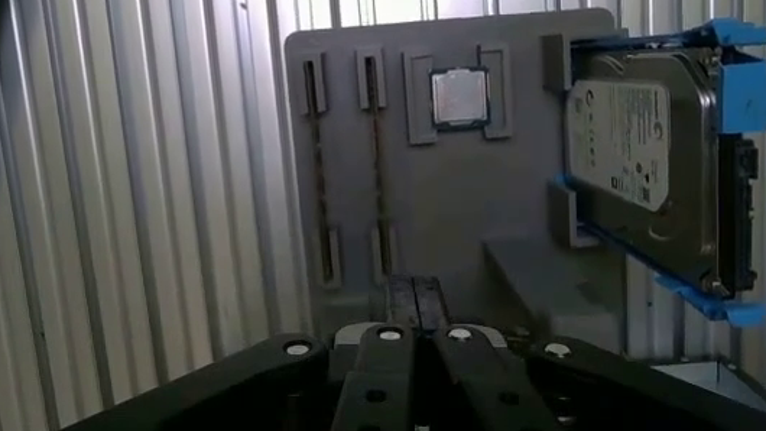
width of the processor chip in scene (inches): 1.3
nearer of the hard drive and the gray tray: hard drive
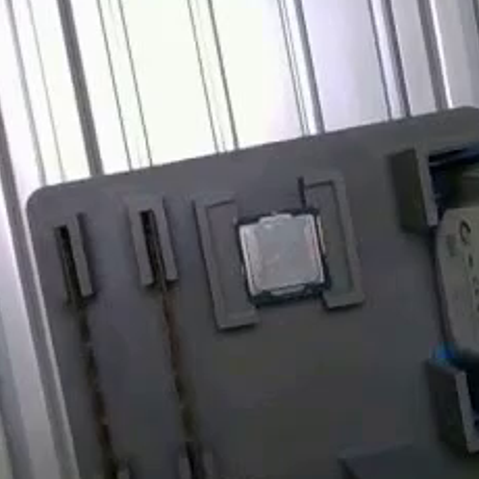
width of the square chip in scene (inches): 1.3
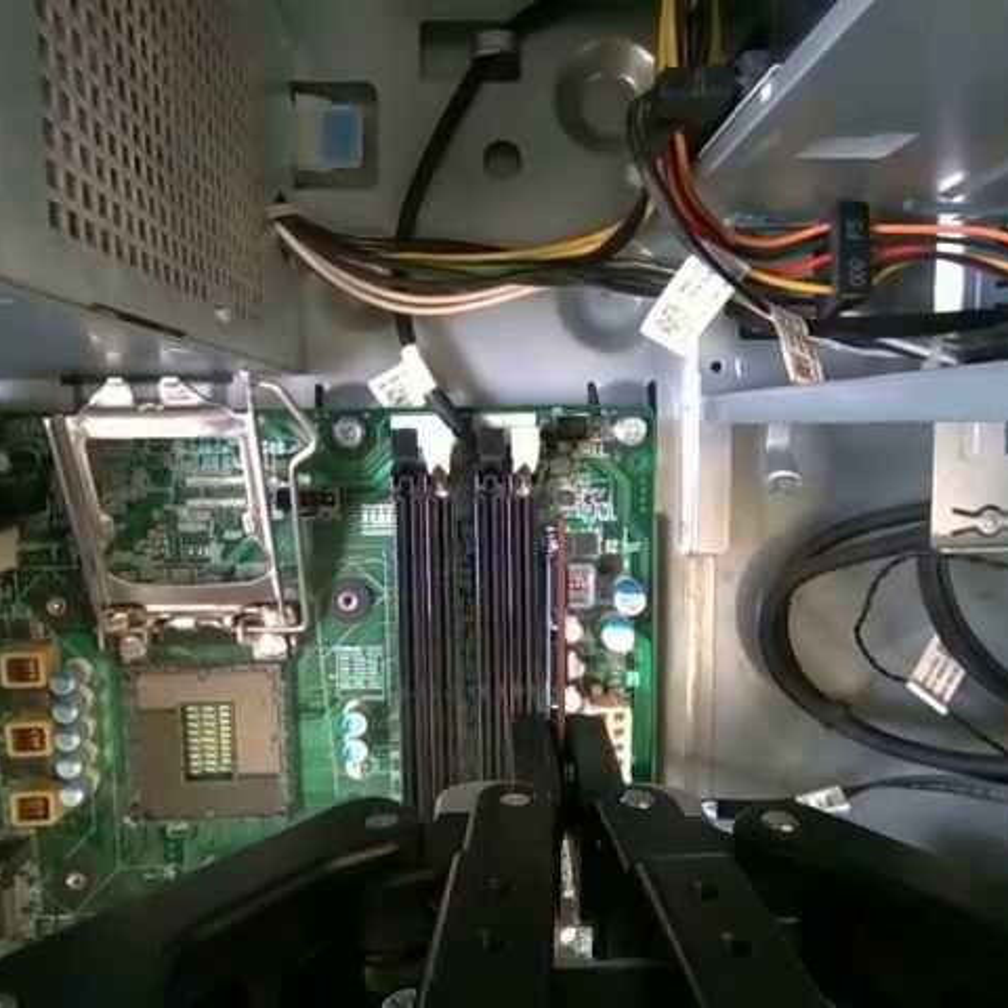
width of the open CPU socket in scene (inches): 1.6
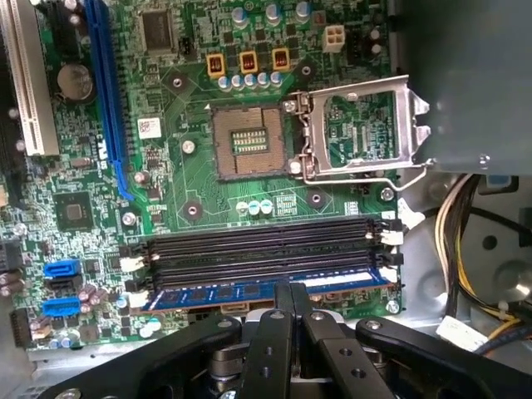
width of the processor socket in scene (inches): 1.6
